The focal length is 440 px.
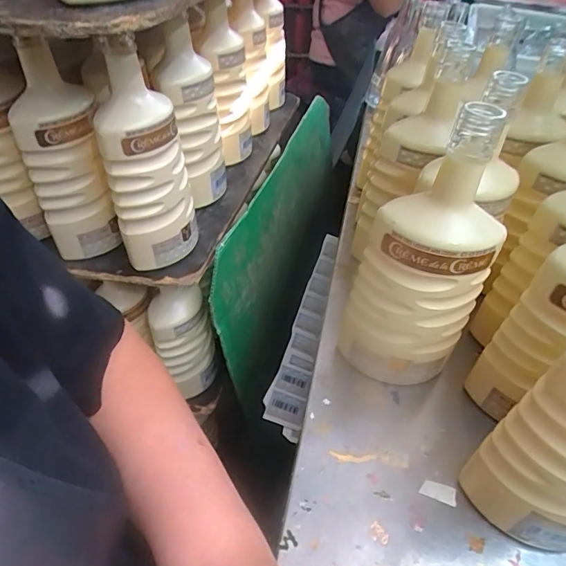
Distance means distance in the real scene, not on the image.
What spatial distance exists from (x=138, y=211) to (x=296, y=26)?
1.091 metres

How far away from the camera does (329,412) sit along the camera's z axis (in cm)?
40.2

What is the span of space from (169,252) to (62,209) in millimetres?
120

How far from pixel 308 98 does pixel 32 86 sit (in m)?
1.039

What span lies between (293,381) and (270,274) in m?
0.173

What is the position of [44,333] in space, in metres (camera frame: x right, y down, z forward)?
(-0.133, 0.028, 0.244)

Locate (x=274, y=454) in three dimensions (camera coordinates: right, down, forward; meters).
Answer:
(-0.013, 0.255, 0.649)

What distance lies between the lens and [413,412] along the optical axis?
409mm

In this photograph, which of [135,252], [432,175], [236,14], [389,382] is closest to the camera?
[432,175]

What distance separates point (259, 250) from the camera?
0.638m

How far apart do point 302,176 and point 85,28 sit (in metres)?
0.470

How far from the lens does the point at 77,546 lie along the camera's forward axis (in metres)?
0.195

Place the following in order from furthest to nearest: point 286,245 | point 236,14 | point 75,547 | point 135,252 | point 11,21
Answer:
point 286,245 → point 236,14 → point 135,252 → point 11,21 → point 75,547

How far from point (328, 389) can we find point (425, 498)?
121 millimetres

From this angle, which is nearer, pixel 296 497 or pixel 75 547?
pixel 75 547

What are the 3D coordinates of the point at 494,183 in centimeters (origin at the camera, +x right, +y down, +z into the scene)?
(17.9, -8.4, 37.0)

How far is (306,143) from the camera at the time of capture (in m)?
0.744

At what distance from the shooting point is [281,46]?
2.181ft

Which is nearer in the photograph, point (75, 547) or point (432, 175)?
point (75, 547)

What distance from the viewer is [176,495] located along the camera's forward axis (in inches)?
9.69

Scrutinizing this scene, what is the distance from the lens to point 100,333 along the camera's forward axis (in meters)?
0.299

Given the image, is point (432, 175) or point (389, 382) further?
point (389, 382)

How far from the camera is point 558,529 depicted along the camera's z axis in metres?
0.300
